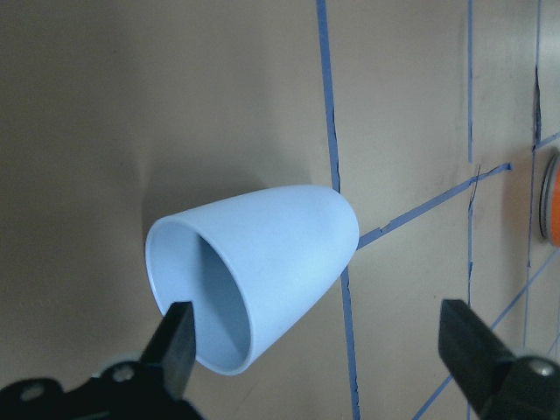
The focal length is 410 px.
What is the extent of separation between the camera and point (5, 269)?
0.172 metres

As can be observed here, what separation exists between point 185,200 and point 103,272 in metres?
0.056

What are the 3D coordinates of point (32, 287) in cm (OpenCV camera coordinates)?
(-11.2, 3.5, 17.9)

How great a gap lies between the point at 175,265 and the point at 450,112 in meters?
0.338

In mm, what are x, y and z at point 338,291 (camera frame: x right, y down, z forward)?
(41, 67, 331)

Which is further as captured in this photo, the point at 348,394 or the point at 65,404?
the point at 348,394

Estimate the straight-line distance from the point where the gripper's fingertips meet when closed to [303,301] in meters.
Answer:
0.037

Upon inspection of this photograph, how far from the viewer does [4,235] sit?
170 millimetres

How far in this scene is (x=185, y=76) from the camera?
0.714 ft

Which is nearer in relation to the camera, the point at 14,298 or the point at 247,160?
the point at 14,298

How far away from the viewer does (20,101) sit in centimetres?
16.8

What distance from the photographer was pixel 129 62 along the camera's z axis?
197mm

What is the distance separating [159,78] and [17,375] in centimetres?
15.3

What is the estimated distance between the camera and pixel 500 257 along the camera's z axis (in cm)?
58.5

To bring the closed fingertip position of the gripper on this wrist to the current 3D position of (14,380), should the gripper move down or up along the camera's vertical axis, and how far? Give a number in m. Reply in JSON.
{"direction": "down", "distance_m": 0.037}

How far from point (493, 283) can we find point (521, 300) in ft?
0.486

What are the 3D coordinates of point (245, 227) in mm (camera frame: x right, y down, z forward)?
(-18, 9, 180)

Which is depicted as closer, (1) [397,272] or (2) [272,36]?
(2) [272,36]

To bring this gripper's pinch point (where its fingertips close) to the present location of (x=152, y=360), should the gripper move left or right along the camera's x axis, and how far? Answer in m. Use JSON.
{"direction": "left", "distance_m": 0.047}

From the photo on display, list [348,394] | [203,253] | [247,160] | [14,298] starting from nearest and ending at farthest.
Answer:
[14,298], [203,253], [247,160], [348,394]

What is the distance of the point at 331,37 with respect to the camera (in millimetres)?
291

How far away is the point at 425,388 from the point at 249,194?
1.227 feet

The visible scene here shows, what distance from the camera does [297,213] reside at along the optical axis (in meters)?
0.205

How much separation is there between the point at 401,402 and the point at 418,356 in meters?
0.051

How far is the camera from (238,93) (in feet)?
0.795

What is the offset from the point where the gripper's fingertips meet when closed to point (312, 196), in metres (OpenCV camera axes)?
(0.003, -0.045, 0.065)

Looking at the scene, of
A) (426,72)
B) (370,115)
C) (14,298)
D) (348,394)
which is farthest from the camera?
(426,72)
